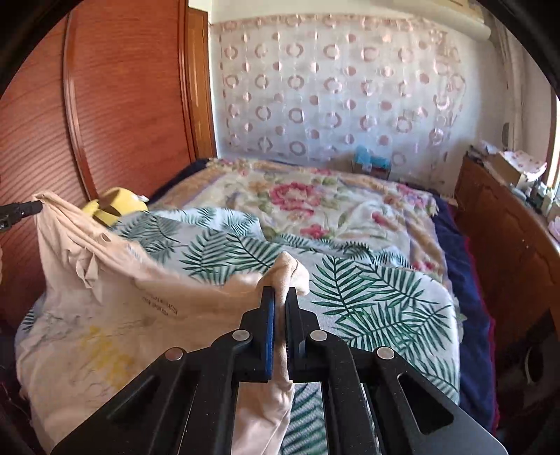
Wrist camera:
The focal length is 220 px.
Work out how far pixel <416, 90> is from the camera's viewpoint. Approximately 1.21 m.
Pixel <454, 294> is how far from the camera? Roughly 0.54 m.
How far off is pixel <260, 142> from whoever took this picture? Roughly 2.01 m from the viewpoint.
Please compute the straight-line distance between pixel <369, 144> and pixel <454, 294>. Straight line: 1.52 m.
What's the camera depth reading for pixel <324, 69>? Pixel <324, 69> sits about 1.40 m away.
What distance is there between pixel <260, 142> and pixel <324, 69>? Just about 0.94 m.
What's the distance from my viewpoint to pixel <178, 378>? 0.06 m from the camera.
